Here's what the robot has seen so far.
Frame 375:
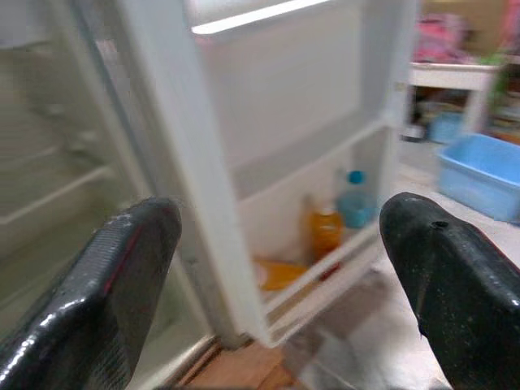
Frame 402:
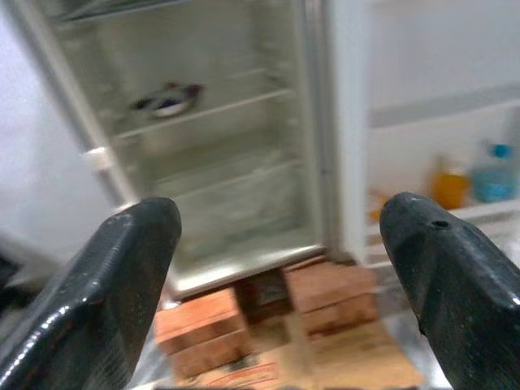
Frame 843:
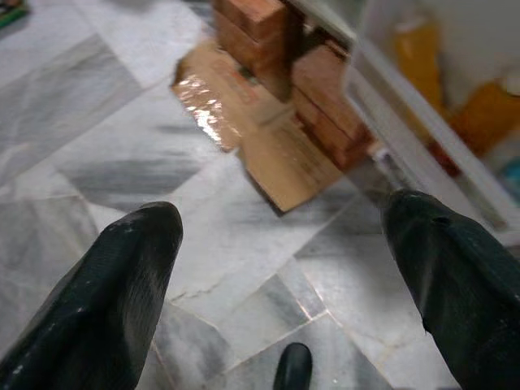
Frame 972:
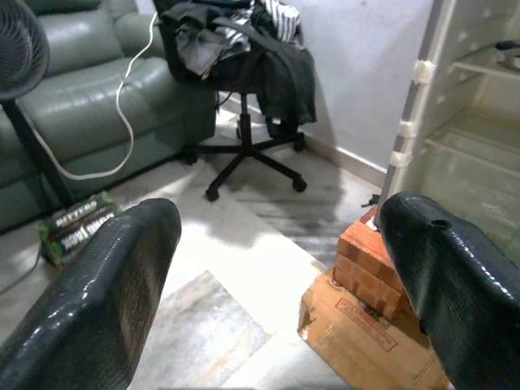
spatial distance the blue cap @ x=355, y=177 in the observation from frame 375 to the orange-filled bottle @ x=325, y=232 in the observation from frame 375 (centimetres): 11.5
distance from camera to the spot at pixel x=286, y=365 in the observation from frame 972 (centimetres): 80.1
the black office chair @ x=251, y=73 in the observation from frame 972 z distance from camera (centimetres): 96.3
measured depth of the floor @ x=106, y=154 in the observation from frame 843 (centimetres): 84.6
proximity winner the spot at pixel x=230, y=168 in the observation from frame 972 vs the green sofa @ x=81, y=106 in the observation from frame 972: green sofa @ x=81, y=106 in the observation from frame 972
